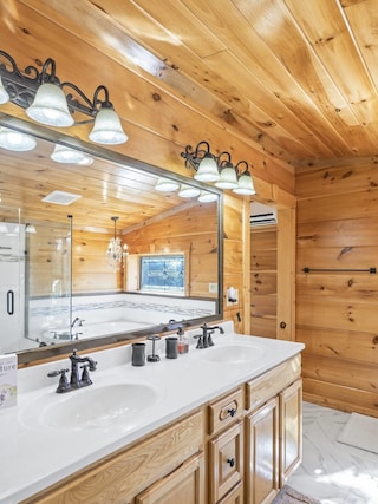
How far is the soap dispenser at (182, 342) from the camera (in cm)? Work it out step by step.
Edge pixels: (182, 327), (184, 354)
Actual size ≈ 15.5 cm
Size in the image = √((184 - 182)² + (354 - 327)²) = 27 px
Focal length ≈ 340 px
Depth = focal length × actual size / size in the image = 340 × 15.5 / 27 = 195.2 cm
